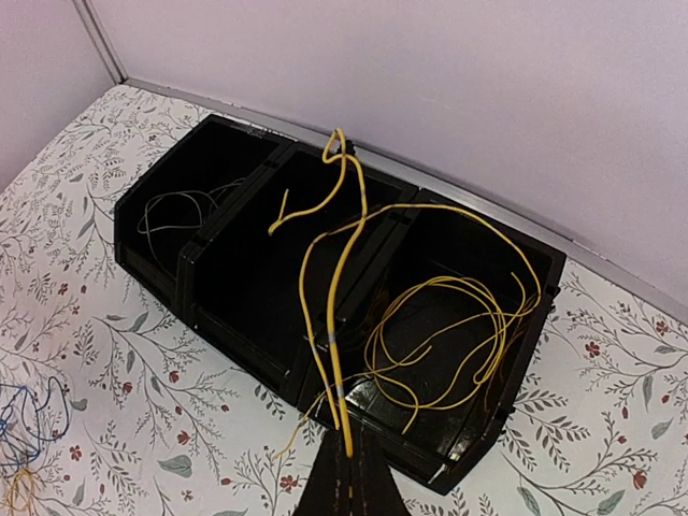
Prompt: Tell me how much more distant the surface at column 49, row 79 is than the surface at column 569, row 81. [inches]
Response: 11.8 in

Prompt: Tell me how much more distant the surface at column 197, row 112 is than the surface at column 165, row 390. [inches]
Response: 8.4 in

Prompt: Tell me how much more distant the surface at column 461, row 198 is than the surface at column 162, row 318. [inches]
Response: 2.2 in

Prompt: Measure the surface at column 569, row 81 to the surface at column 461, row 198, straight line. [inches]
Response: 6.9 in

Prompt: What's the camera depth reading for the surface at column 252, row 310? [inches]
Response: 12.3 in

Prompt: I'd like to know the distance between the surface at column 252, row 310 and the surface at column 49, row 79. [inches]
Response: 27.6 in

